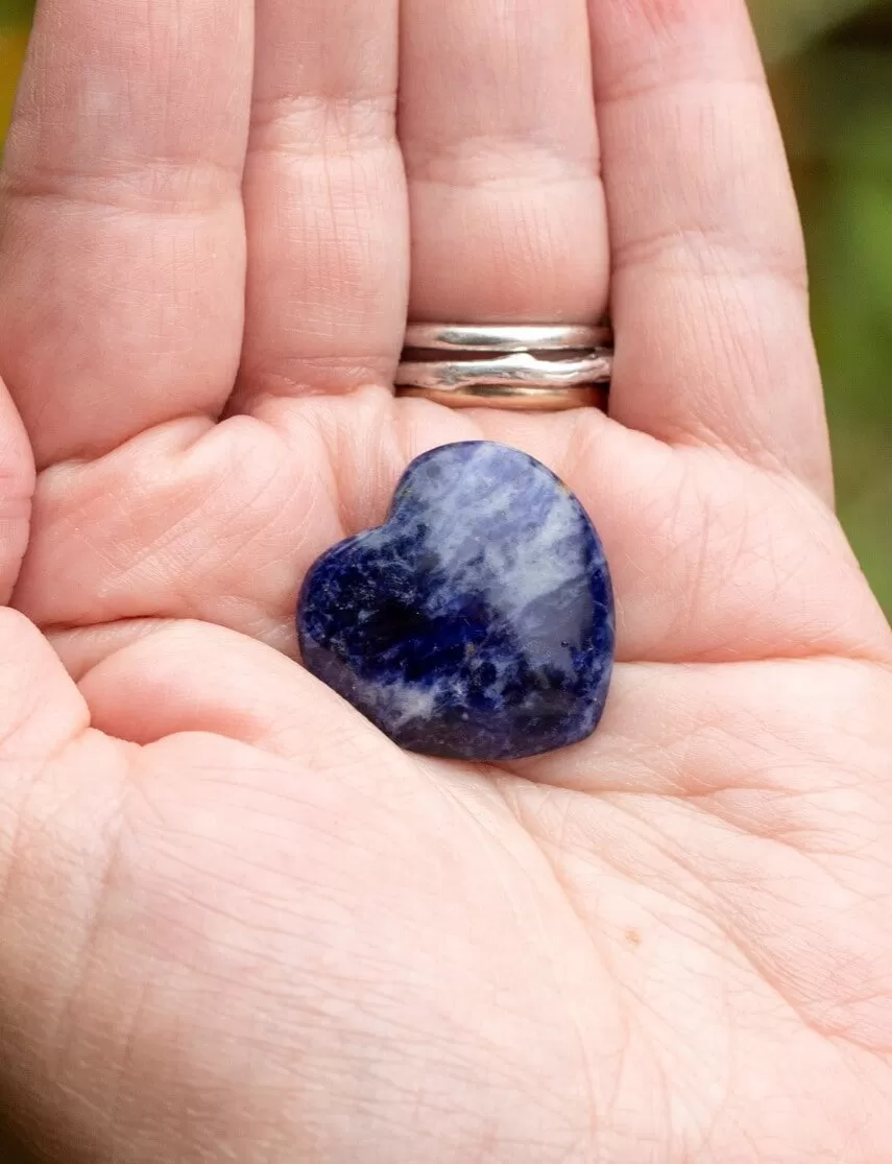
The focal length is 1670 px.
the sodalite heart est. width:
2.7 cm.
the stacked silver ring at (507, 365) length:
2.1 cm.
depth of the stacked silver ring at (507, 365):
16.1 cm.
